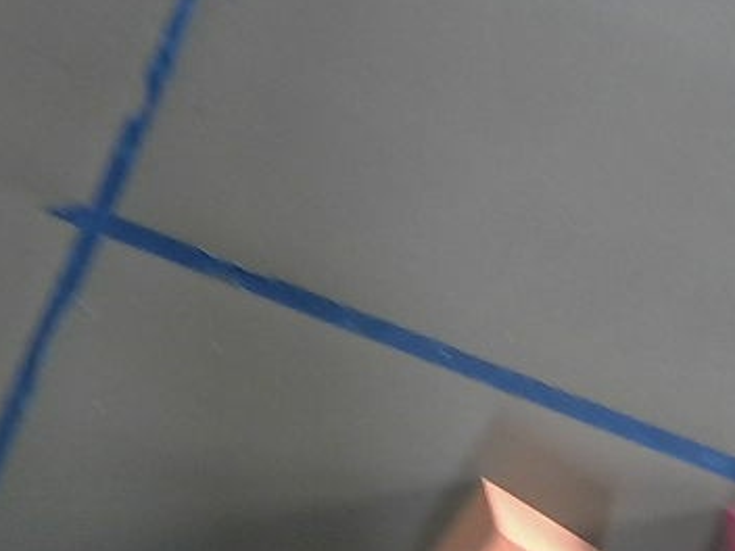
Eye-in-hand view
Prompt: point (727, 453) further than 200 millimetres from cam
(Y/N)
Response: Y

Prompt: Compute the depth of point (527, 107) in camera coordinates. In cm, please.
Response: 38.8

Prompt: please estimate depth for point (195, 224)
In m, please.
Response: 0.397

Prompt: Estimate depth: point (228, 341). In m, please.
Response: 0.402

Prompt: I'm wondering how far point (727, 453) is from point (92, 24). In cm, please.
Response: 31.5

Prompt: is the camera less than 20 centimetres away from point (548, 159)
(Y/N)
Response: N

